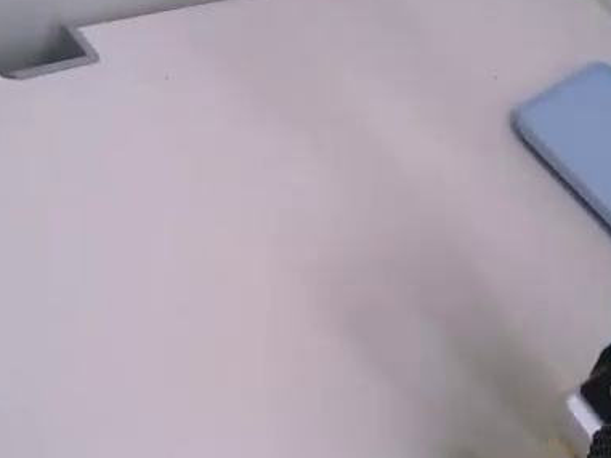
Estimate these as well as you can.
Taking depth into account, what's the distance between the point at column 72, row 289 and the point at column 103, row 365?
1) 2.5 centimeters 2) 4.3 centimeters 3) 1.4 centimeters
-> 2) 4.3 centimeters
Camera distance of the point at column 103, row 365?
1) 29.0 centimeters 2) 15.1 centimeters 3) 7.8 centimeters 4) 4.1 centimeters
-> 1) 29.0 centimeters
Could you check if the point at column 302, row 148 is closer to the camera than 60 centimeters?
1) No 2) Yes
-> 2) Yes
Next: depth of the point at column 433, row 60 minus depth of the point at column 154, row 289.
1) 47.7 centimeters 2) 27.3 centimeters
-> 2) 27.3 centimeters
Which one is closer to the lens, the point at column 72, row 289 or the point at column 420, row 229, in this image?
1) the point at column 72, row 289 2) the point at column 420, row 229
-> 1) the point at column 72, row 289
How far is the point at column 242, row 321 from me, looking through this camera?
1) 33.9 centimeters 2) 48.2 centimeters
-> 1) 33.9 centimeters
